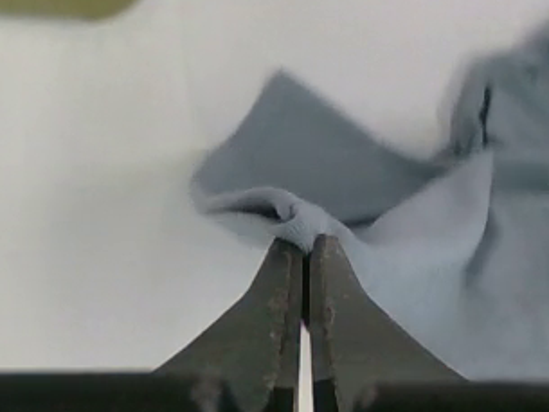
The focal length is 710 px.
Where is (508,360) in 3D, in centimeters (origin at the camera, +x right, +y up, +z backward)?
(17.4, -11.4, -51.8)

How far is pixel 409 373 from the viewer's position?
0.078 metres

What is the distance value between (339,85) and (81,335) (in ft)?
0.919

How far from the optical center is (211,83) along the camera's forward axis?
565 mm

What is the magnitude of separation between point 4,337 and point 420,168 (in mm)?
333

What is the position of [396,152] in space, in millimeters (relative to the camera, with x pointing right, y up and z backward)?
(99, 45, -562)

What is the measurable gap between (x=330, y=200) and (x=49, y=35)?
10.19 inches

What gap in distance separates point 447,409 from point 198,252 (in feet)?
1.659

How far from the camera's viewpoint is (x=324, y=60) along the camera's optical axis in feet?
1.912

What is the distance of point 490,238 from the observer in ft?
1.779

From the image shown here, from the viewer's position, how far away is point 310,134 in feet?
1.840

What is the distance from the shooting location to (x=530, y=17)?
0.625m

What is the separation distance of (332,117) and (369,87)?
4.7 cm

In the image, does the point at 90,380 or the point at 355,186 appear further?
the point at 355,186

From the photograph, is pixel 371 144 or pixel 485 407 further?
pixel 371 144

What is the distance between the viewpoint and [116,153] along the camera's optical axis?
0.541 m

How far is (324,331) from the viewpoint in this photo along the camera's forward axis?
0.305ft

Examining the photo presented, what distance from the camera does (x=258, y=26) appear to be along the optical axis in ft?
1.908

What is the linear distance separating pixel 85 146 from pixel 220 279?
144 millimetres

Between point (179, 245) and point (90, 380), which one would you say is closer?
point (90, 380)

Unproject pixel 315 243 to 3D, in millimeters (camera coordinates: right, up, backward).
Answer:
(8, -7, -137)
